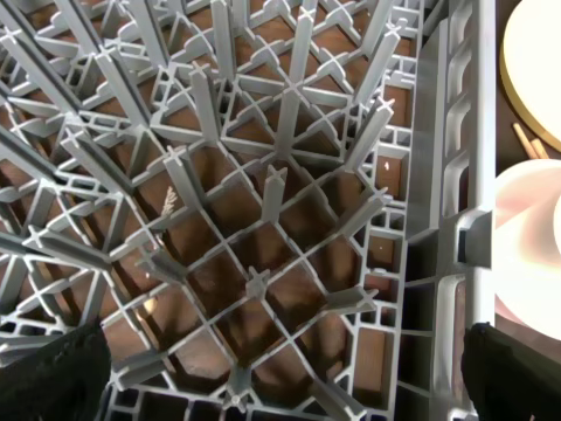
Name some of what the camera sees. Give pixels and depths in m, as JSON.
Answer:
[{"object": "pink bowl", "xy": [531, 222], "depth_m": 0.224}]

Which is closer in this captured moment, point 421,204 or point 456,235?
point 456,235

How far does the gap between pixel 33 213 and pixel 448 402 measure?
0.916 feet

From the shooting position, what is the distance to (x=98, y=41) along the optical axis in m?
0.286

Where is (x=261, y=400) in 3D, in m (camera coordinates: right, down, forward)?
(-0.012, 0.118, 0.235)

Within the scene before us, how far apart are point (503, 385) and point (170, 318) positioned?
21.8 centimetres

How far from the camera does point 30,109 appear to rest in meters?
0.283

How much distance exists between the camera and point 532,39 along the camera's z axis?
330 millimetres

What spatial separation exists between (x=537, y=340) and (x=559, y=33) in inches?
10.56

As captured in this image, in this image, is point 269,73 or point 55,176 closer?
point 55,176

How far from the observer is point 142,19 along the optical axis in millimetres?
255

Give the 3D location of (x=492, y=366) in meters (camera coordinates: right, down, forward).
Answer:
(0.047, 0.034, 0.083)

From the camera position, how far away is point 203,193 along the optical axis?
260 mm

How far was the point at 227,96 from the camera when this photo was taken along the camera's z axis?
11.52 inches

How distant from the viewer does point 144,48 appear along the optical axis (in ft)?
0.977

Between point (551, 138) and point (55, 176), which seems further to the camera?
point (551, 138)

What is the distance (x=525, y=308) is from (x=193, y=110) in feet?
0.861

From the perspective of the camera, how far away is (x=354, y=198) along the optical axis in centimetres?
28.5
